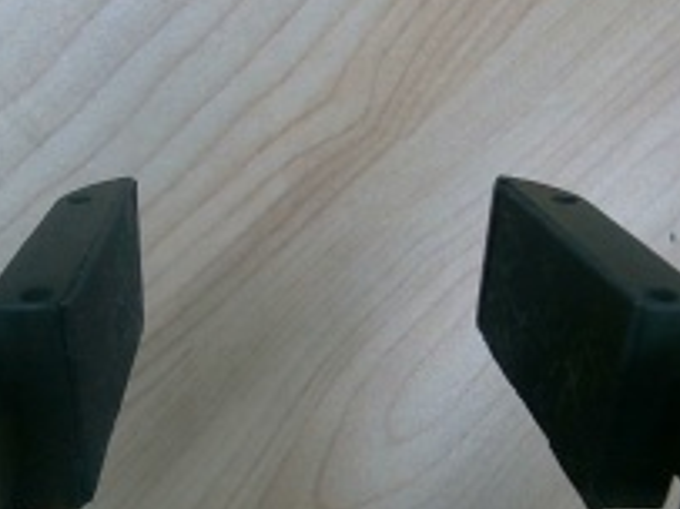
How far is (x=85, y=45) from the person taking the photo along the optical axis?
15.8 centimetres

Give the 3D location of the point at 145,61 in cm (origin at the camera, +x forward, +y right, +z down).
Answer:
(16.0, -4.4, -4.4)

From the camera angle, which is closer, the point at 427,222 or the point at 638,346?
the point at 638,346

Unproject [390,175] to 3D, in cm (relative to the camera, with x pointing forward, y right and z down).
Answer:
(16.7, 1.1, -1.8)

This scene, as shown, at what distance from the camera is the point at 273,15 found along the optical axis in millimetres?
166

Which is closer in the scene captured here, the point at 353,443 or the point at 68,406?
the point at 68,406

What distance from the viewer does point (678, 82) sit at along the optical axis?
0.180 meters

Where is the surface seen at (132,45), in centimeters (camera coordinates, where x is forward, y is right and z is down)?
(16.0, -4.7, -4.7)

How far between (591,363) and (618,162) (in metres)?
0.102

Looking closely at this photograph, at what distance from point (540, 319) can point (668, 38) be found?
0.115 metres

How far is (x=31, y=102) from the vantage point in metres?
0.156

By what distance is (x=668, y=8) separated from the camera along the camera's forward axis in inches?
7.12

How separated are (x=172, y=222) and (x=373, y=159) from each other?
4.8 cm

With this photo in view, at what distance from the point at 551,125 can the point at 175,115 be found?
0.086 metres

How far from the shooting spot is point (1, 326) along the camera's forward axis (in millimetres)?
74

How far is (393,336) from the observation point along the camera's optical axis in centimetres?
16.4

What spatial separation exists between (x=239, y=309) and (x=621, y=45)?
109mm

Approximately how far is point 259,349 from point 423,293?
0.039 m

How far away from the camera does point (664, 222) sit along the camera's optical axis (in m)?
0.176

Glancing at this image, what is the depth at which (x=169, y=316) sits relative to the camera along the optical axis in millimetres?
157
